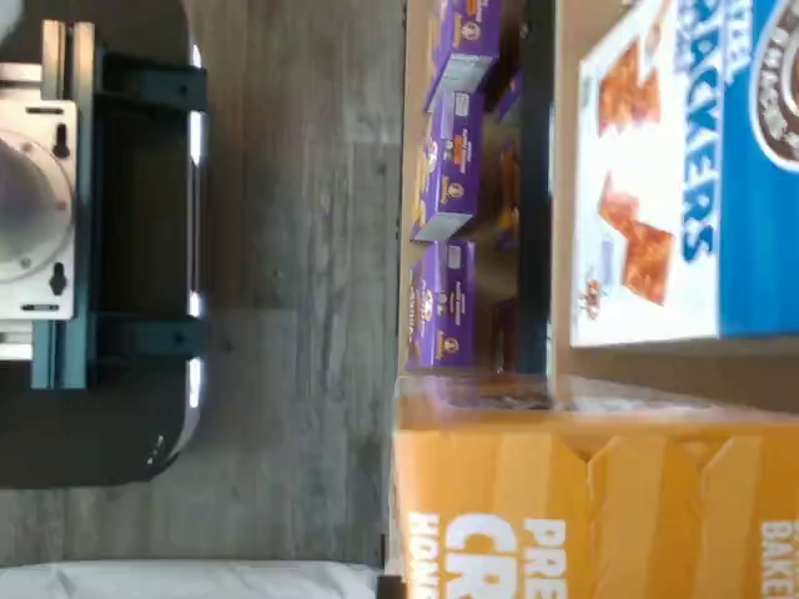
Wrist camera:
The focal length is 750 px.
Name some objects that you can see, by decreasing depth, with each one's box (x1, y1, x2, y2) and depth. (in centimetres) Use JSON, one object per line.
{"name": "purple snack box", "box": [496, 72, 523, 125], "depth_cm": 100.7}
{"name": "purple snack box", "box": [424, 0, 503, 112], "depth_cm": 85.1}
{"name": "purple snack box", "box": [411, 91, 484, 241], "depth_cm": 83.6}
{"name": "purple snack box", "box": [406, 241, 474, 369], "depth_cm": 82.1}
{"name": "blue and white snack box", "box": [572, 0, 799, 347], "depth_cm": 25.8}

